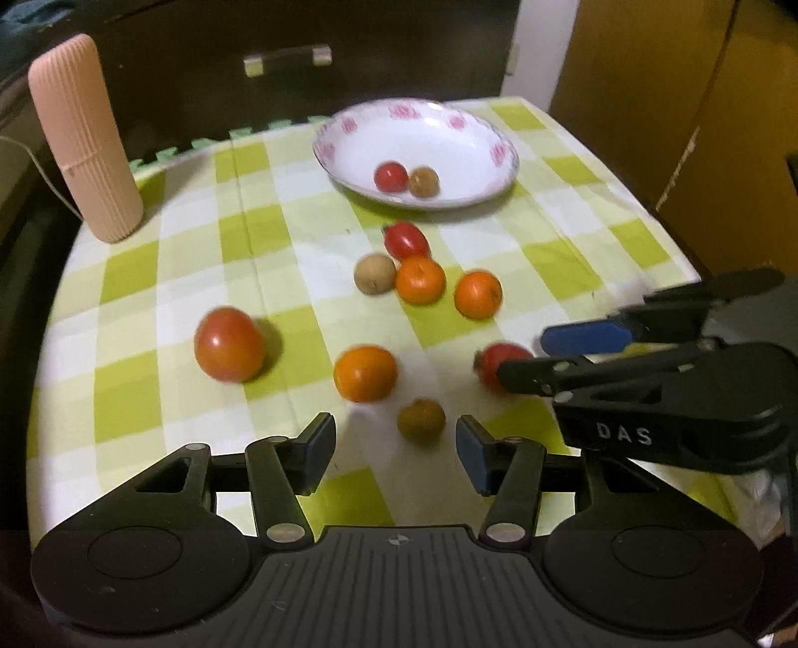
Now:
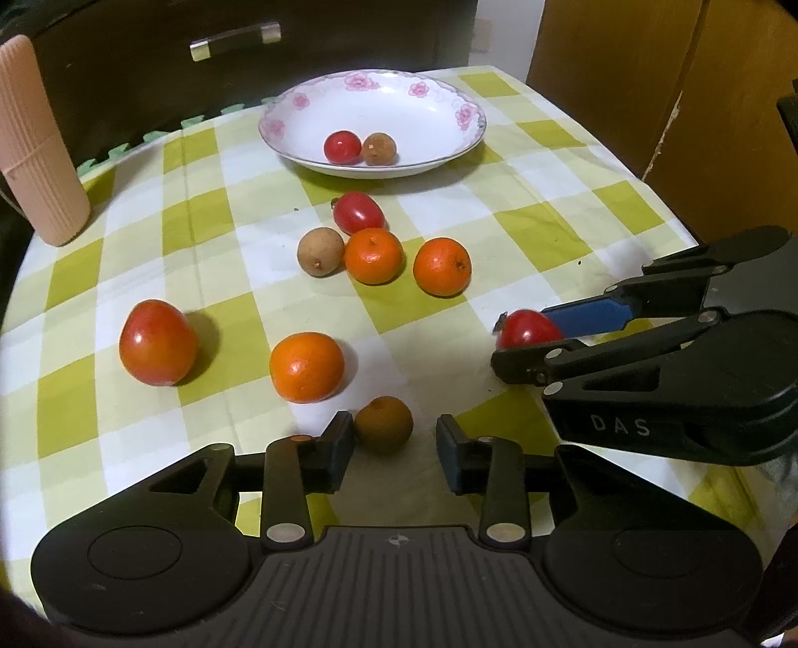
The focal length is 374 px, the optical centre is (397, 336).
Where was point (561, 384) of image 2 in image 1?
[571, 393]
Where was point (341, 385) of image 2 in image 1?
[394, 390]
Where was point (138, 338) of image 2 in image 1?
[216, 339]
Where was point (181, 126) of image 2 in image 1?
[229, 136]
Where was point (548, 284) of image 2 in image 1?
[565, 312]
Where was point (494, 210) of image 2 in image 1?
[521, 243]
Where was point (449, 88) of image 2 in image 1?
[485, 124]
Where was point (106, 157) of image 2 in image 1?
[153, 159]
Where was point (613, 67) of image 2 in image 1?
[634, 97]
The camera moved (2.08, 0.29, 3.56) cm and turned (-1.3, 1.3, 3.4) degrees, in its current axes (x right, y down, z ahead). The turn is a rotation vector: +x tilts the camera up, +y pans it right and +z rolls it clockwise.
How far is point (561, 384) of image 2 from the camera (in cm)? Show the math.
Same point in image 1: (571, 393)
Lens distortion: too large to triangulate
Depth ≈ 11.0 cm
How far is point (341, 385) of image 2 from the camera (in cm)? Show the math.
Same point in image 1: (394, 390)
Lens distortion: small
Without the rotation = (394, 390) rotated by (1.3, -1.3, -3.4) degrees = (388, 382)
Parallax in x = 388 - 341 = 47 px
Pixels from centre = 388 - 397 = -9 px
Depth = (focal length × move right - pixels from centre × move ahead) / parallax = (374 × 2.08 - (-9) × 3.56) / 47 = (777.92 - (-32.04)) / 47 = 809.96 / 47 = 17.2 cm
